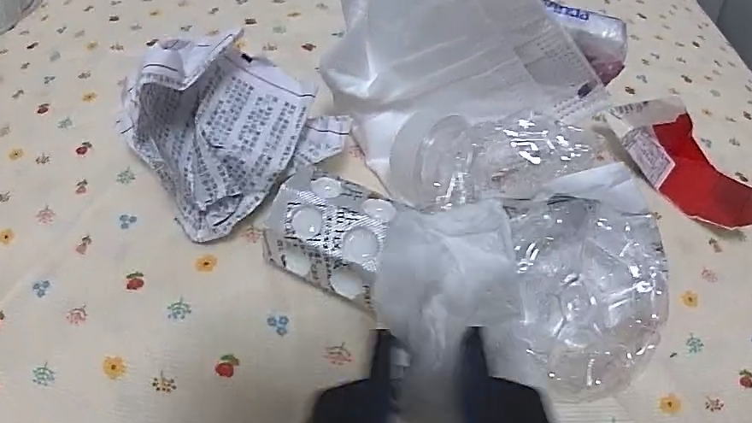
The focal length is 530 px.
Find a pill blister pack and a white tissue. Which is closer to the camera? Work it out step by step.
Pill blister pack: pixel (331, 237), depth ≈ 15.5 cm
White tissue: pixel (442, 263), depth ≈ 11.7 cm
Compare the depths: 11.7 < 15.5
Closer: white tissue
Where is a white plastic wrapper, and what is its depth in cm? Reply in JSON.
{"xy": [449, 41], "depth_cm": 17.0}
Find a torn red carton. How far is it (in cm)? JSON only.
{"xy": [696, 170], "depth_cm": 23.4}
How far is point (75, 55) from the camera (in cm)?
23.6
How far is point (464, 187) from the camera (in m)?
0.153
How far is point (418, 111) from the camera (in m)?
0.192
